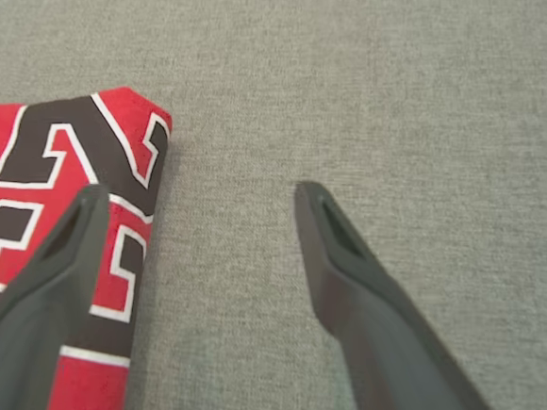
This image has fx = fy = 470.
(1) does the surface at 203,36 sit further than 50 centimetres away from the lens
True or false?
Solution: false
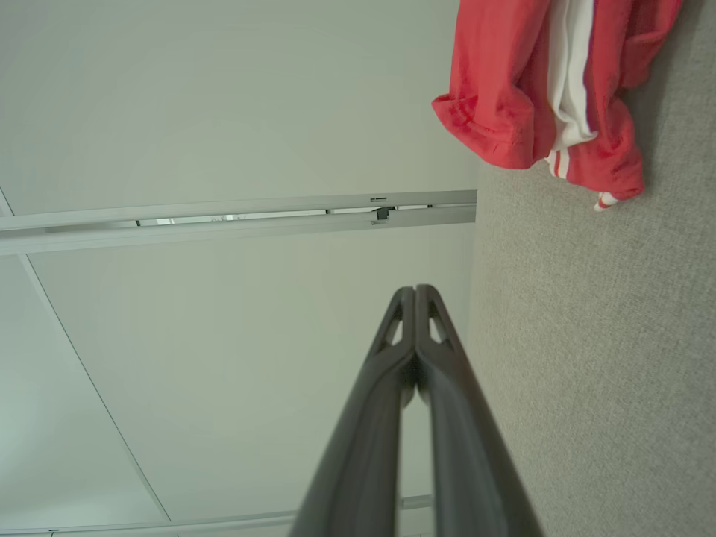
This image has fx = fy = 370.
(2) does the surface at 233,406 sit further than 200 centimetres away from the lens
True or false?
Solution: false
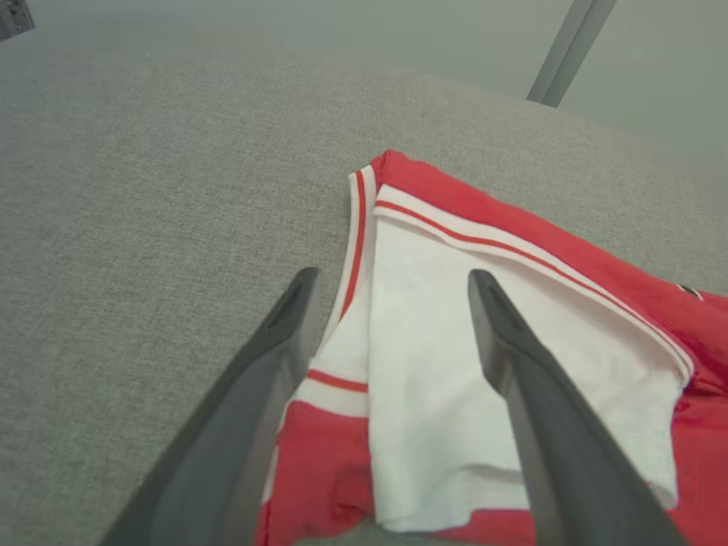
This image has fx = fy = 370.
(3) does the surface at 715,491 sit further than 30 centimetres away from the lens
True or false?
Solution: false
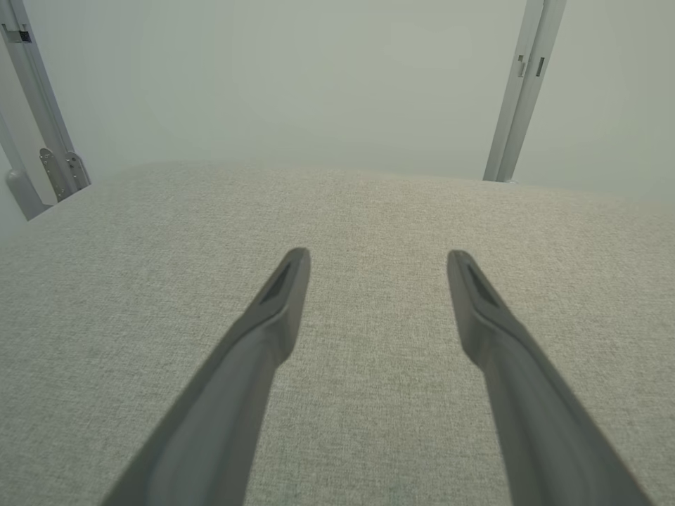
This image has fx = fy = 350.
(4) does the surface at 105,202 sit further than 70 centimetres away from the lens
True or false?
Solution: false
